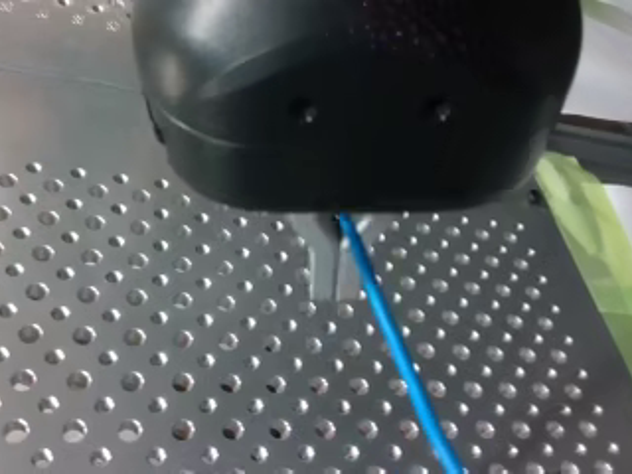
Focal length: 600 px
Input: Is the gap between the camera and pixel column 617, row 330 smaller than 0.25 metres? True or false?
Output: false
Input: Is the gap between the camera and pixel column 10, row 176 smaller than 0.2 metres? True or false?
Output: false
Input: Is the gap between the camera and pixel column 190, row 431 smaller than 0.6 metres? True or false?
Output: true
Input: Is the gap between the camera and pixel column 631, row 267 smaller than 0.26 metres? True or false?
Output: false
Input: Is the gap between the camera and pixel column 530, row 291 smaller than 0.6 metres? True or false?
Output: true
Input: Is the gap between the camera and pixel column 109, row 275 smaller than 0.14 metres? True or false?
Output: false
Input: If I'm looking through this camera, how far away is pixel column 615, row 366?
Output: 0.335 metres
